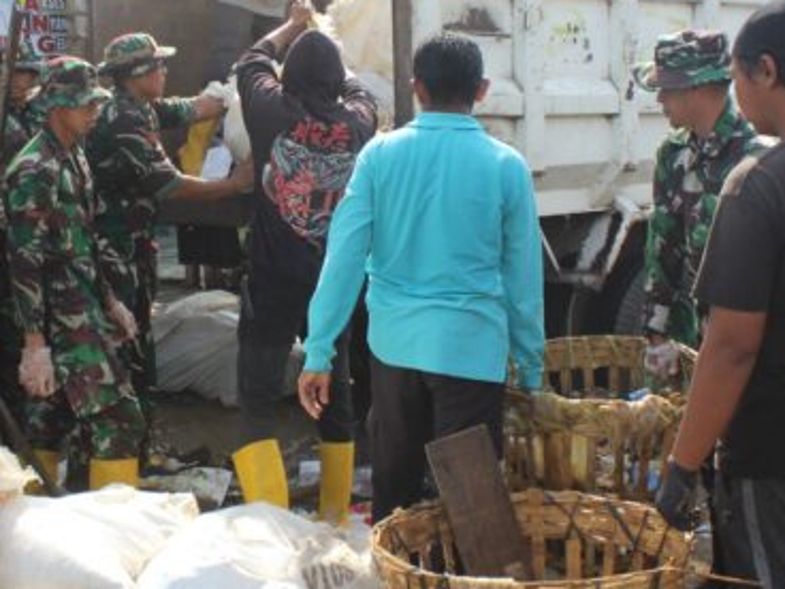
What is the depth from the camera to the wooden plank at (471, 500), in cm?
286.9
